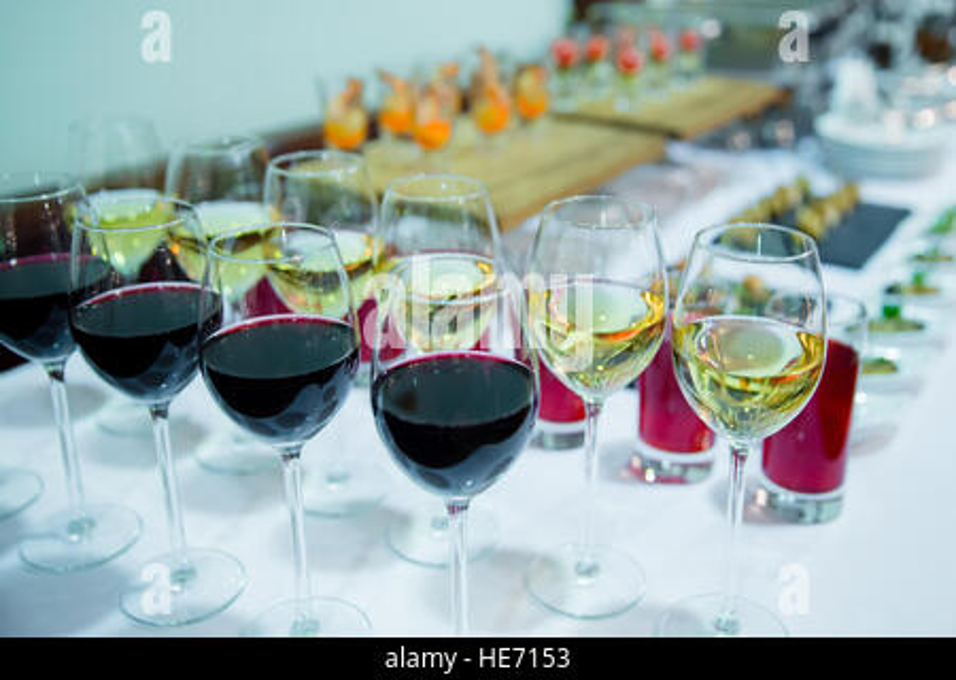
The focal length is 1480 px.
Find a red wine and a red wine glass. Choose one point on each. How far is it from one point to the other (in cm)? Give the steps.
Red wine: pixel (455, 419), depth ≈ 65.4 cm
Red wine glass: pixel (151, 375), depth ≈ 73.3 cm
Gap across the image ≈ 15.2 cm
Depth gap = 73.3 − 65.4 = 7.9 cm
Straight-line distance = √(gap across the image² + depth gap²) = √(15.2² + 7.9²) = 17.1 cm
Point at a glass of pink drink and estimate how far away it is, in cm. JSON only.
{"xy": [818, 430], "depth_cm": 79.9}
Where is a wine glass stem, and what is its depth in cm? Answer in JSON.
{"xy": [733, 540], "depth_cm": 72.6}
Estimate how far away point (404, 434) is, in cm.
65.9
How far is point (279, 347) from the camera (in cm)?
69.7
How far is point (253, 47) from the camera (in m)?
1.342
